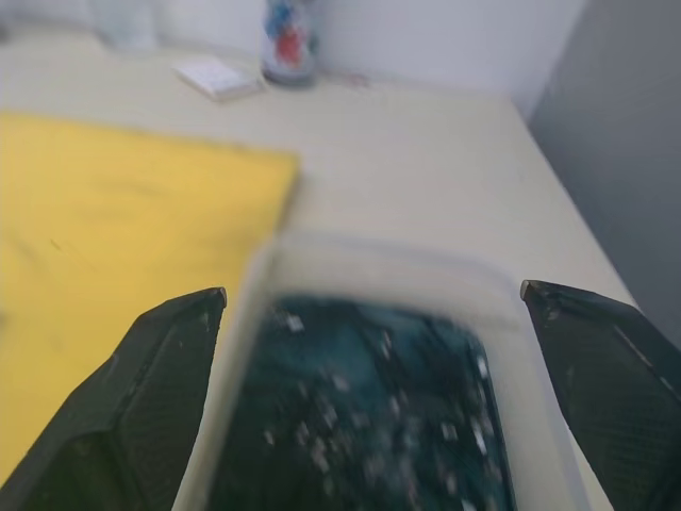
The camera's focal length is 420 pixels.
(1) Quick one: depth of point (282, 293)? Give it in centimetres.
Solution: 24.5 centimetres, roughly.
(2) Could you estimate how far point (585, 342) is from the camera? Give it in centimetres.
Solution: Roughly 7.8 centimetres.
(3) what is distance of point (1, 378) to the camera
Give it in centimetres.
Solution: 19.3 centimetres.
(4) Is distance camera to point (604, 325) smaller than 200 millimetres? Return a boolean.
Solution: true
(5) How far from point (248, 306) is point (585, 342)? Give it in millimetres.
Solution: Estimated: 170 millimetres.
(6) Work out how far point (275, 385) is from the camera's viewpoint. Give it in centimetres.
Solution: Point (275, 385) sits about 20.1 centimetres away.
